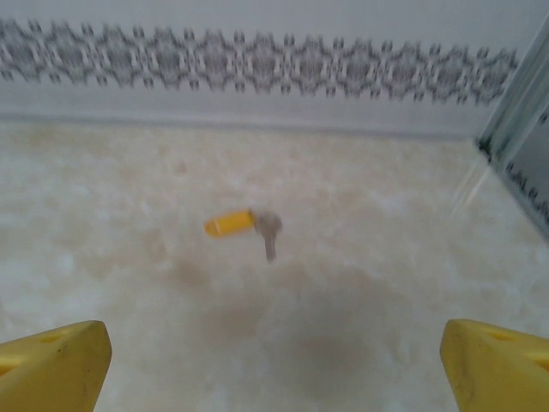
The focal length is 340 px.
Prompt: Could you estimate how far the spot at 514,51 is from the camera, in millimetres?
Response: 410 millimetres

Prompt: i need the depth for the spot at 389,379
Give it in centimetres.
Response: 22.6 centimetres

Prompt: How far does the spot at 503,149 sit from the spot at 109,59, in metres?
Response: 0.539 metres

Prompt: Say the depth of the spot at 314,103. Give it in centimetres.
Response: 45.7 centimetres

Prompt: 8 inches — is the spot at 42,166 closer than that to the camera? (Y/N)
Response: N

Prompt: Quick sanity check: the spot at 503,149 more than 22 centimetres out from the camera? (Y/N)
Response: Y

